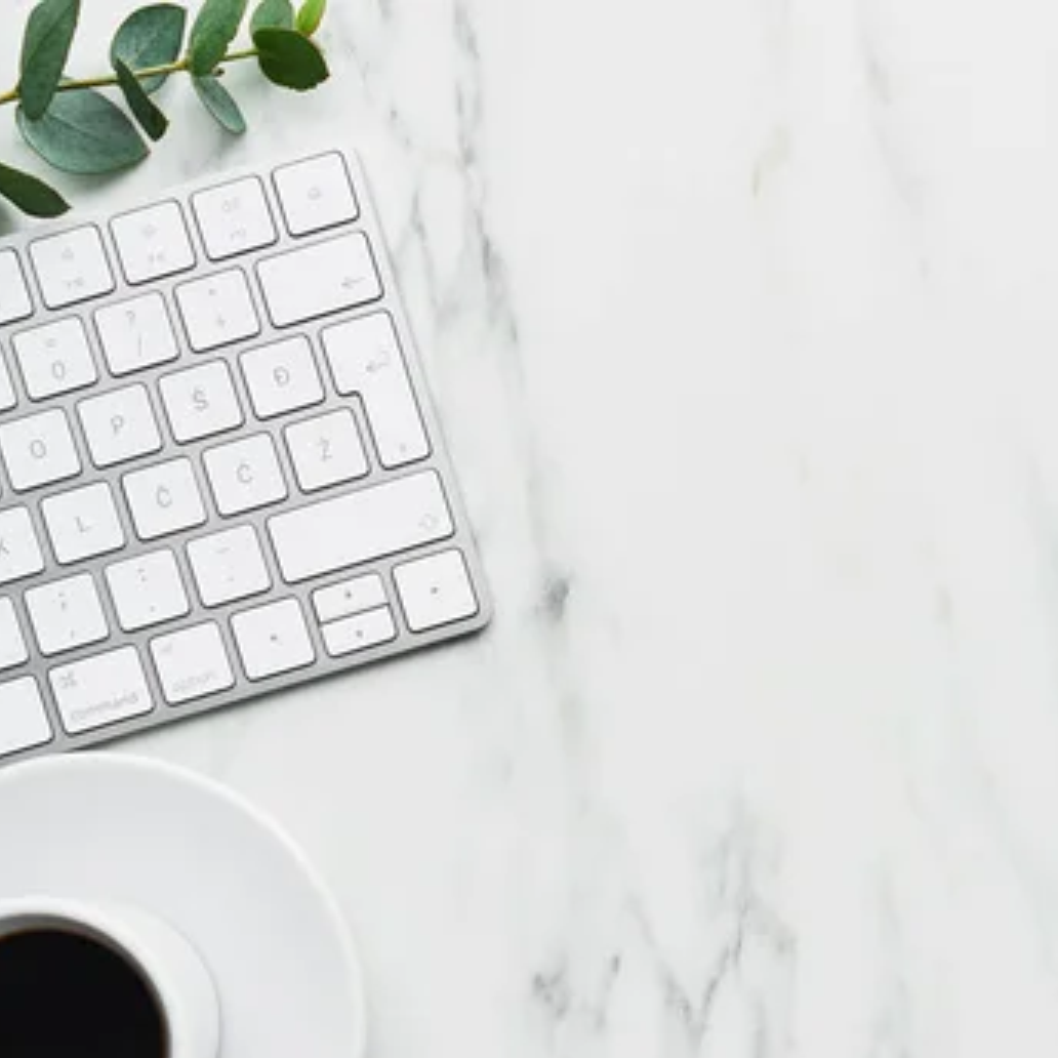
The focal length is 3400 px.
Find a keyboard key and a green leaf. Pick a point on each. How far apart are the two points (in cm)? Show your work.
Keyboard key: pixel (361, 527), depth ≈ 74.6 cm
Green leaf: pixel (84, 133), depth ≈ 74.9 cm
Difference in the image plane ≈ 10.6 cm
Depth difference = 74.9 − 74.6 = 0.3 cm
Total distance = √(difference in the image plane² + depth difference²) = √(10.6² + 0.3²) = 10.6 cm
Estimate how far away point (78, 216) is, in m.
0.754
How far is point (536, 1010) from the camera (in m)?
0.757
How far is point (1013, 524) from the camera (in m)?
0.769
